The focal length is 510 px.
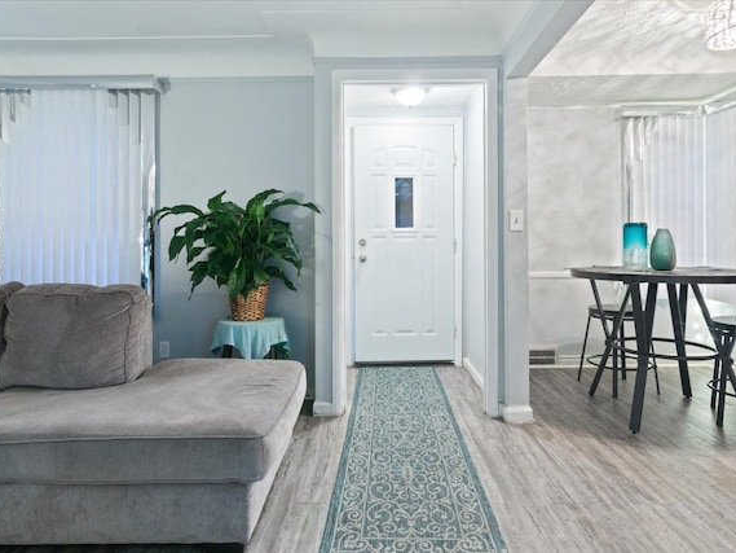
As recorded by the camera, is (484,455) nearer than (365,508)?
No

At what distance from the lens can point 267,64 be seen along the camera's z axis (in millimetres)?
3364

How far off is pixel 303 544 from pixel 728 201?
4169mm

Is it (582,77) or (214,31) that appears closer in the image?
(214,31)

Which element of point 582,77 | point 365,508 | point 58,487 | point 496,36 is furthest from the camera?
point 582,77

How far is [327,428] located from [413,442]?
52cm

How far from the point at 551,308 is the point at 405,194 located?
1576 mm

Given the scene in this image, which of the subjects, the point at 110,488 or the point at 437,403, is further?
the point at 437,403

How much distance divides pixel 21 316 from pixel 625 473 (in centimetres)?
270

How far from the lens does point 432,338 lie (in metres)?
4.40

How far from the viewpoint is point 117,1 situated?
2643 millimetres

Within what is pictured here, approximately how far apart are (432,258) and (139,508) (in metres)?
3.19

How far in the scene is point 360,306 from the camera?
4.37 m

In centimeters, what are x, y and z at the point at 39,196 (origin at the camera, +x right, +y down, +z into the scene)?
(-220, -54, 339)

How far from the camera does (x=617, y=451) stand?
251cm

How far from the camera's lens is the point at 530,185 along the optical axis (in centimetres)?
429

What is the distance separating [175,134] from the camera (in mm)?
3409

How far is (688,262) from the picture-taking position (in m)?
4.25

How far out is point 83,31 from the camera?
3.00 metres

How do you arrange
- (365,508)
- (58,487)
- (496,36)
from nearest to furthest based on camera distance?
(58,487)
(365,508)
(496,36)

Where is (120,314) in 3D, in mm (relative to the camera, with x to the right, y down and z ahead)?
(-1059, 161, 2177)

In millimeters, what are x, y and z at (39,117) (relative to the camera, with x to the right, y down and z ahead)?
(-2196, -1064, 3394)

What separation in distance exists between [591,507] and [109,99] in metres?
3.61
